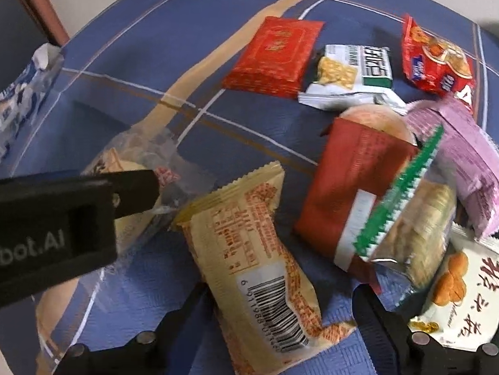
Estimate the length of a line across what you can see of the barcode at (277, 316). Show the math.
True span ~ 1.3 cm
Endpoints: (260, 323), (292, 311)
Apparent span = sqrt((292 - 260)**2 + (323 - 311)**2) = 34 px
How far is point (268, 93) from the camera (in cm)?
17.1
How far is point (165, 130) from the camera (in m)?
0.166
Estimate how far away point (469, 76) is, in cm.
13.9
